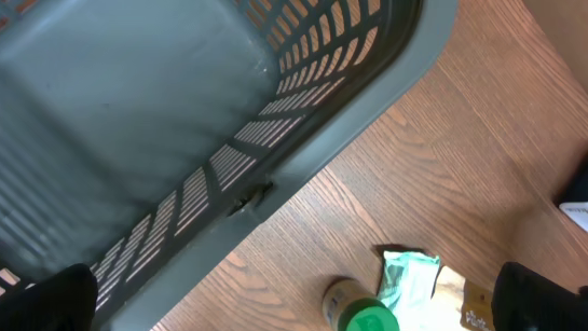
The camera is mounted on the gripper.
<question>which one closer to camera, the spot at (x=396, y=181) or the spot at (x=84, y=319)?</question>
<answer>spot at (x=84, y=319)</answer>
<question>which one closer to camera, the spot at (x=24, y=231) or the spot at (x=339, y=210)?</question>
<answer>spot at (x=24, y=231)</answer>
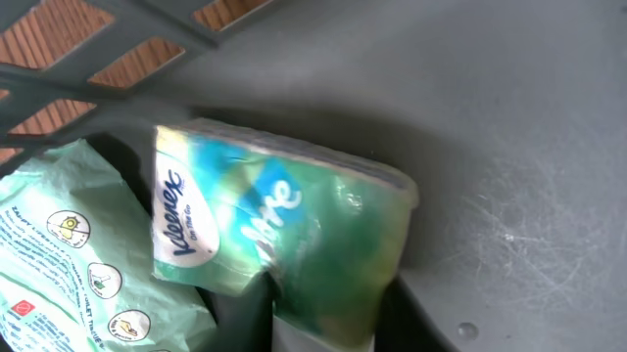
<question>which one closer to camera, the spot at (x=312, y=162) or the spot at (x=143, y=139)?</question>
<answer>spot at (x=312, y=162)</answer>
